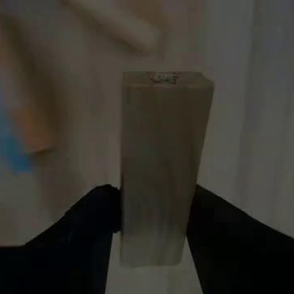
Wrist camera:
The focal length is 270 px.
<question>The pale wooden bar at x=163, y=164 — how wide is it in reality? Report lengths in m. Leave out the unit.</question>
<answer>0.024</answer>
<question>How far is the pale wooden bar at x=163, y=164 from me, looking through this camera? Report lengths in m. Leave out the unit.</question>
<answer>0.081</answer>
